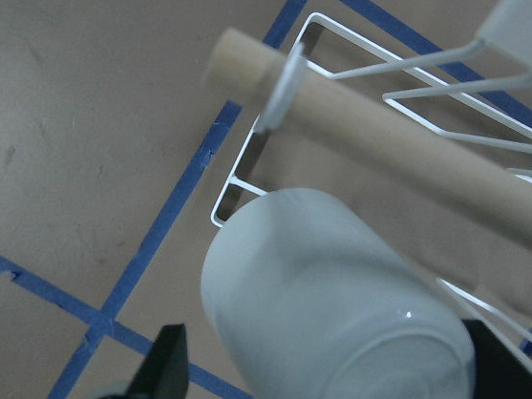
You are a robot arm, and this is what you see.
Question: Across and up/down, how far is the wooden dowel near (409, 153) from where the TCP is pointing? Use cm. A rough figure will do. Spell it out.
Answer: one centimetre right, seven centimetres up

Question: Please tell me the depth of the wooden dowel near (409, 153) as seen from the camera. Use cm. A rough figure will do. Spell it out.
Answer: nine centimetres

